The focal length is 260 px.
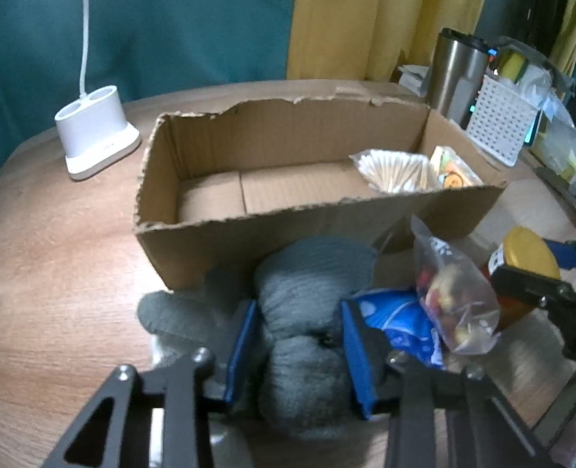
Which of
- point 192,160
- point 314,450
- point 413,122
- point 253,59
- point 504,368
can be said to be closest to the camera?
point 314,450

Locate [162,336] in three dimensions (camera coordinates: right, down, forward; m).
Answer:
(-0.061, 0.049, 0.110)

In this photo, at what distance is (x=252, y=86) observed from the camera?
0.415 m

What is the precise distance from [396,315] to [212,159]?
0.186 metres

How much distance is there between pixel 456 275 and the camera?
0.122 metres

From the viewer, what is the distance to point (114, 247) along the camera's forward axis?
0.590ft

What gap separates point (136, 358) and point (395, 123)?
28.9cm

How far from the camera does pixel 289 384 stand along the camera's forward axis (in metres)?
0.094

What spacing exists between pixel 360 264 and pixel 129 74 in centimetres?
48.5

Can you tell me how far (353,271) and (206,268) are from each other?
3.11 inches

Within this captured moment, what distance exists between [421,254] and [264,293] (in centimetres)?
8.7

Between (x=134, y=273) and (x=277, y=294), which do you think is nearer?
(x=277, y=294)

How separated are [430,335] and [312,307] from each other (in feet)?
0.257

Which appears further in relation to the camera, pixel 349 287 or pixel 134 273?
pixel 134 273

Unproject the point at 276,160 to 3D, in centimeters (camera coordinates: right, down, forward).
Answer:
(-1.1, -6.7, 23.3)

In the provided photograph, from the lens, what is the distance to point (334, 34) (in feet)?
1.227

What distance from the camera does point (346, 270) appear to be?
5.18 inches

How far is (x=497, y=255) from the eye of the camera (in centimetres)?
13.0

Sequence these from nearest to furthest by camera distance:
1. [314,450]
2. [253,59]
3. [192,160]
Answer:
[314,450]
[192,160]
[253,59]

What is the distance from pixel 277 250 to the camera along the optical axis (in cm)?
13.6

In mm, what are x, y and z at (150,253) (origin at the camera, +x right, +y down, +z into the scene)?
(-69, 9, 119)

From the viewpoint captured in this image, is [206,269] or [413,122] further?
[413,122]

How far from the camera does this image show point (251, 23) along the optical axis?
335 millimetres
